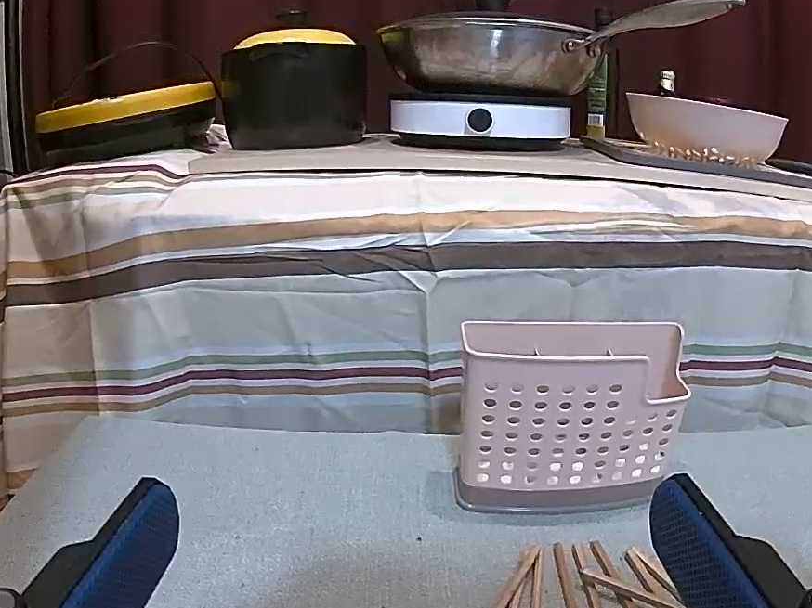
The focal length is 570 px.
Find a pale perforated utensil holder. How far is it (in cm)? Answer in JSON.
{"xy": [572, 412], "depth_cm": 41.3}
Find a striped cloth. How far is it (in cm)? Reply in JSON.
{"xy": [138, 287], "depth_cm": 61.9}
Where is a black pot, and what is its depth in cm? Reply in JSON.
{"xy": [294, 85], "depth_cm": 69.6}
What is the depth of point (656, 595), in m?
0.353
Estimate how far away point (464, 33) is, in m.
0.611
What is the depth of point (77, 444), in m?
0.514
